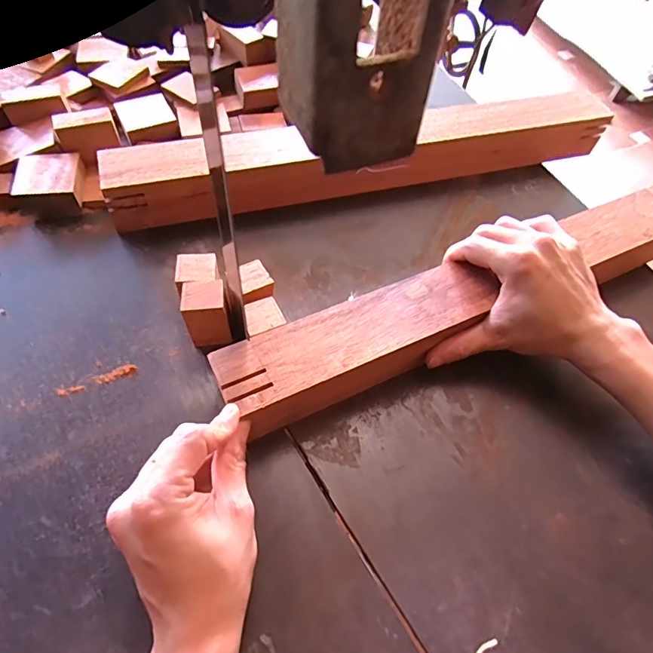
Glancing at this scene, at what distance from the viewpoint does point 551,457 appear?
362mm

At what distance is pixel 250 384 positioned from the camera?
31.9cm

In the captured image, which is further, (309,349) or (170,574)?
(309,349)

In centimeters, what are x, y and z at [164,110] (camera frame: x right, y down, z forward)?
(-18.2, -24.2, 51.9)

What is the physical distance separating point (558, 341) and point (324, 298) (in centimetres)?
19.8

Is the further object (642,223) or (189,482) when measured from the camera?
(642,223)

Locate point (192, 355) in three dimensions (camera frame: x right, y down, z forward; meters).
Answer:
(-0.112, 0.024, 0.389)

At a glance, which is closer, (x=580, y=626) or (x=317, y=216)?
(x=580, y=626)

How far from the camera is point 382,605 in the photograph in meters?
0.303

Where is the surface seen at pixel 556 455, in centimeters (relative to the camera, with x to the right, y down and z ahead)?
(18.1, 10.1, 36.3)

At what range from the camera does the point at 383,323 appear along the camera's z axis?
13.95 inches

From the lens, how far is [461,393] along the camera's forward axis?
38.8 cm

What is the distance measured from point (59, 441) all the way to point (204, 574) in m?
0.173

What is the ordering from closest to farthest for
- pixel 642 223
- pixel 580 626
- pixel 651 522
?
pixel 580 626, pixel 651 522, pixel 642 223

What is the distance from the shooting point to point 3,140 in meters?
0.481

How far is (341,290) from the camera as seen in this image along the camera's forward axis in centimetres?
43.6

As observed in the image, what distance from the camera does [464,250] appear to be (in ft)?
1.246

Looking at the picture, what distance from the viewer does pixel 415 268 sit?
46.1 centimetres

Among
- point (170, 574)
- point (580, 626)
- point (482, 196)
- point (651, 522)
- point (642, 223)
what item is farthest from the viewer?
point (482, 196)

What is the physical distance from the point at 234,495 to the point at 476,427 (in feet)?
0.656

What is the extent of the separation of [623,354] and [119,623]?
38.3 centimetres

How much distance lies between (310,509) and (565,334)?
22.7cm

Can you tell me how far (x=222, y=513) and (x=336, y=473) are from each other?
101 millimetres
